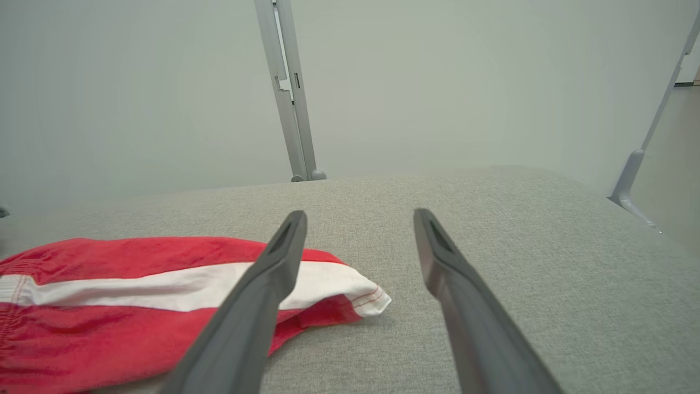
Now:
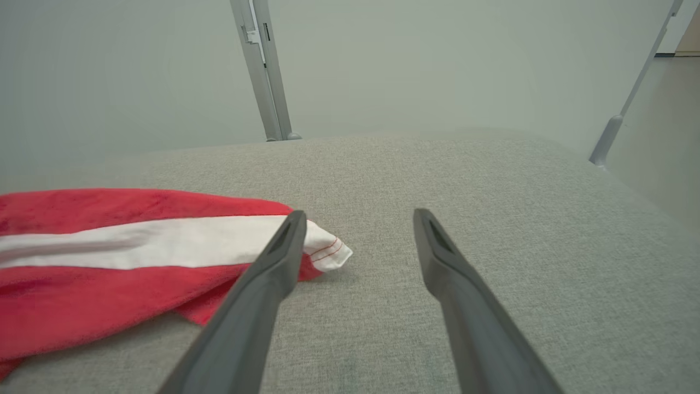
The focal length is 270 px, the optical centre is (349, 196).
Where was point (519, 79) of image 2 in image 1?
[536, 116]
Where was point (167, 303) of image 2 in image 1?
hidden
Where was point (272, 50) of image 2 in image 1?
[301, 96]
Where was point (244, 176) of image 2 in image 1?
[280, 218]
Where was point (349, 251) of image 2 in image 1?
[388, 299]
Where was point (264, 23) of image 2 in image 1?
[295, 72]
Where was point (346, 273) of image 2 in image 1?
[382, 317]
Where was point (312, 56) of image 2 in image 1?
[337, 100]
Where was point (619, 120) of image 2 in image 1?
[640, 154]
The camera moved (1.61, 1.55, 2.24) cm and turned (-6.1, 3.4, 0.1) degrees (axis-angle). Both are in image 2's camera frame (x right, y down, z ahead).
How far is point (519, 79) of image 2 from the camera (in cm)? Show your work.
In image 1: (536, 116)
Lens distortion: small
Corrected for the turn = (536, 116) rotated by (6.1, -3.4, -0.1) degrees = (519, 87)
Shift in y = 87 - 79 = 8 px, too small to triangulate
Depth by eye ≈ 68.8 cm
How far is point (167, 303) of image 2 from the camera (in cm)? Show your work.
In image 1: hidden, so can't triangulate
Depth by eye ≈ 16.2 cm
